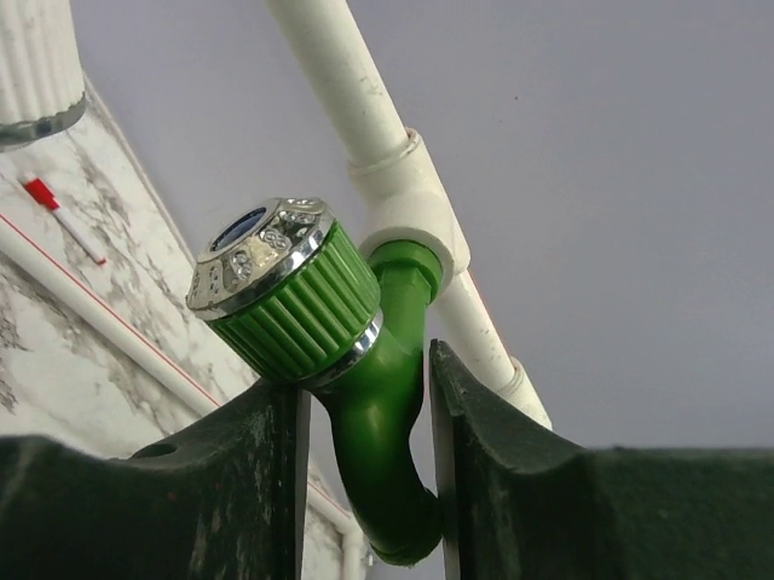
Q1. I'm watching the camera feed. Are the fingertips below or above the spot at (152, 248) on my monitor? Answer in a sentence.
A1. In the shot, the fingertips are below the spot at (152, 248).

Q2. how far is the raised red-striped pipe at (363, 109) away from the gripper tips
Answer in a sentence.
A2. From the end effector fingertips to the raised red-striped pipe at (363, 109) it is 8.9 cm.

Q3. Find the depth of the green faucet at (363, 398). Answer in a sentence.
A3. The estimated depth of the green faucet at (363, 398) from the camera is 11.3 cm.

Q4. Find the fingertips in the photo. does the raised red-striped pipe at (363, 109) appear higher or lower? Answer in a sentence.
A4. The raised red-striped pipe at (363, 109) is higher in the photo.

